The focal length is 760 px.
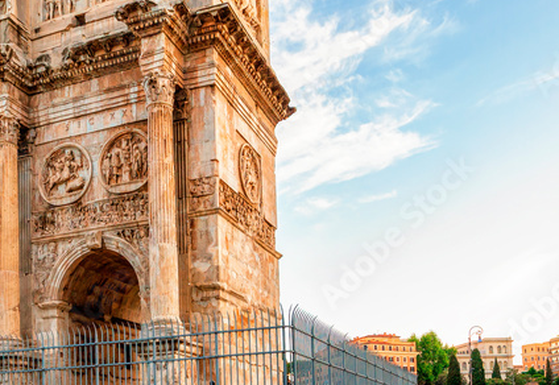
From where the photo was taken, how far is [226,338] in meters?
13.3

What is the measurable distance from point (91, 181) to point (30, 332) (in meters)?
3.43

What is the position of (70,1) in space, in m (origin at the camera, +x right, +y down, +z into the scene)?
(-4.67, -4.19, 17.47)

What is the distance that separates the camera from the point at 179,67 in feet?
51.1

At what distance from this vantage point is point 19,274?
51.1ft

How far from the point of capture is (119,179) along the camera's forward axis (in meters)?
15.8

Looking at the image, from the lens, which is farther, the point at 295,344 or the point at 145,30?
the point at 145,30

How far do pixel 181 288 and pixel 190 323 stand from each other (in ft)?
2.50

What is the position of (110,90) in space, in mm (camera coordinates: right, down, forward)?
(-3552, -2101, 16203)

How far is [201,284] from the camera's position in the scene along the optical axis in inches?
568

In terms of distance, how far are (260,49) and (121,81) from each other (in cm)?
320

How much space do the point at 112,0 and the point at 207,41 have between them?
2.88 meters

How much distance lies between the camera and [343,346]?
13.2 metres

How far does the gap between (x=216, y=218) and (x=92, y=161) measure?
3.27 metres

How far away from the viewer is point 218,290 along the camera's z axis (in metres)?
14.4

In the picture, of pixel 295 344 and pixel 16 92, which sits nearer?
pixel 295 344

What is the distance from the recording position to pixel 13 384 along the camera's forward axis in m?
14.4

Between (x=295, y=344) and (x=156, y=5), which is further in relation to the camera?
(x=156, y=5)

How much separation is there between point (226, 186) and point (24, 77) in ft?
16.9

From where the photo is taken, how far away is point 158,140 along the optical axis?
1469 cm

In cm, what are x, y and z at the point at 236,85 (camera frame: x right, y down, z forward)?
(-94, -226, 1676)
